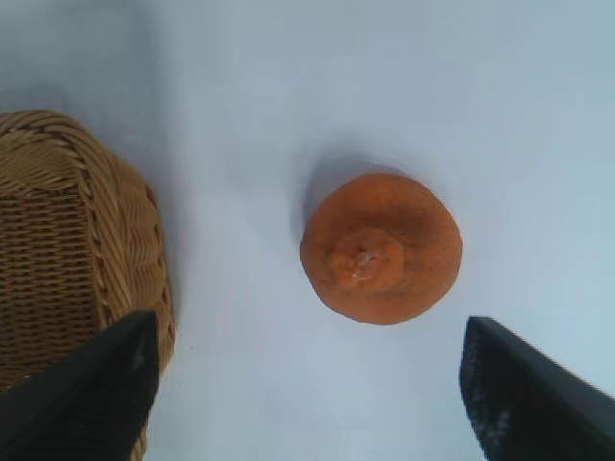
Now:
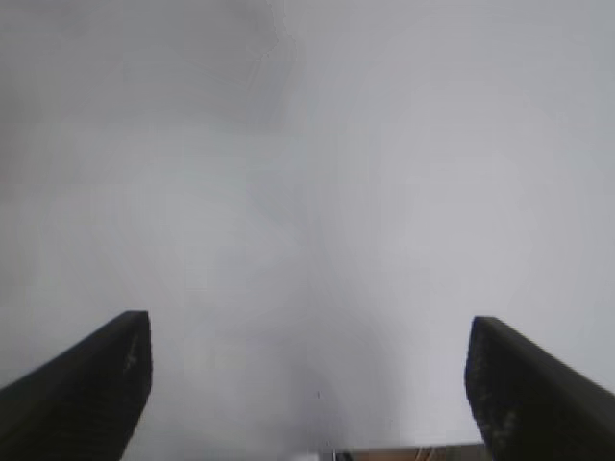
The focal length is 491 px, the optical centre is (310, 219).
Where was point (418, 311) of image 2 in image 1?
out of view
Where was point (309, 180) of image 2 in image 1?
hidden
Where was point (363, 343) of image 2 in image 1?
out of view
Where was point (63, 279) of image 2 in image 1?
[233, 436]
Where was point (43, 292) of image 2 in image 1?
[214, 446]
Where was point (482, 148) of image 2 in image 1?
out of view
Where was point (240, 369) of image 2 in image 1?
out of view
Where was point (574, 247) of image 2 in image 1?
out of view
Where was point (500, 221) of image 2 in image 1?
out of view
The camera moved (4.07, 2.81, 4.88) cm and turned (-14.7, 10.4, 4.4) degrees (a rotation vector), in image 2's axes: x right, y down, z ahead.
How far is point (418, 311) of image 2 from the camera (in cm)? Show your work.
Same point in image 1: out of view, so can't triangulate
Depth by eye ≈ 30.4 cm
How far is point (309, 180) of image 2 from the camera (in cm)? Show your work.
Same point in image 1: hidden, so can't triangulate
Depth by eye ≈ 27.4 cm
